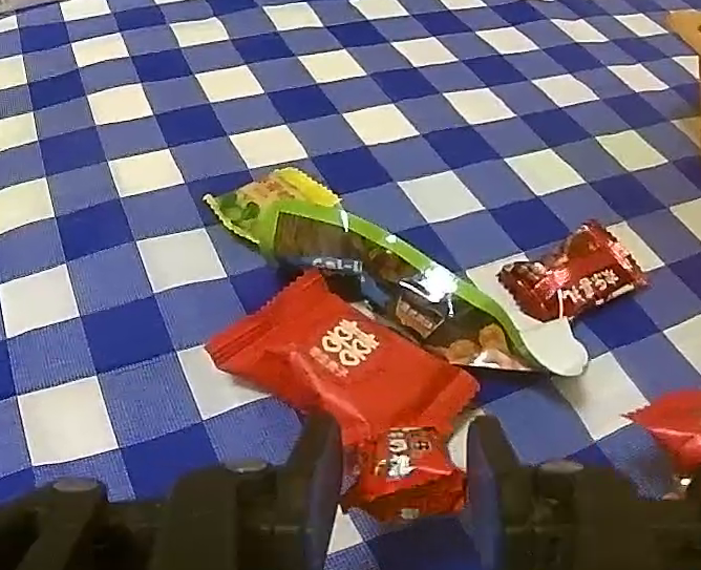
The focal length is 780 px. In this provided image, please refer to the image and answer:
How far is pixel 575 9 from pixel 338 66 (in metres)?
0.183

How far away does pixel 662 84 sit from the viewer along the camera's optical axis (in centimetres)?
41.1

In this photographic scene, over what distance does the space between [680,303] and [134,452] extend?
208 mm

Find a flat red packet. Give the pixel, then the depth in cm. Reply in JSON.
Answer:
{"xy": [340, 360], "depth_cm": 22.6}

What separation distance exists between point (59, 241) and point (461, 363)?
15.7 centimetres

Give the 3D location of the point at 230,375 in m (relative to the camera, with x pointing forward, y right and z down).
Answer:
(0.248, -0.039, 0.029)

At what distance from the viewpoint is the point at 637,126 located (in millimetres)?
375

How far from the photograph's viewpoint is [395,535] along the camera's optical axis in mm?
212

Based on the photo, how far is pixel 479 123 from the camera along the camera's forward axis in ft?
1.191

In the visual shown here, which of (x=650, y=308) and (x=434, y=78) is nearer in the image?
(x=650, y=308)

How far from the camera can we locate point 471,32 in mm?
431

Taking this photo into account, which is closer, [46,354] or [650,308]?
[46,354]

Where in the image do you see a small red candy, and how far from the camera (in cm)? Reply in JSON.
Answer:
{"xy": [405, 470], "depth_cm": 14.7}

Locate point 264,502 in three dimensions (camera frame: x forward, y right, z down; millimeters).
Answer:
(104, -12, 30)

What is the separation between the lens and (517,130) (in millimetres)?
362

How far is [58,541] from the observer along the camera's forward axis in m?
0.081

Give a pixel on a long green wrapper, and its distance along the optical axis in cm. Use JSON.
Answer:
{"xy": [365, 260], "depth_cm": 25.1}

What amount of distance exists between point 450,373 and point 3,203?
0.193m

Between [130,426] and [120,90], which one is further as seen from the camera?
[120,90]

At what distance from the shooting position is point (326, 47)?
1.319 ft
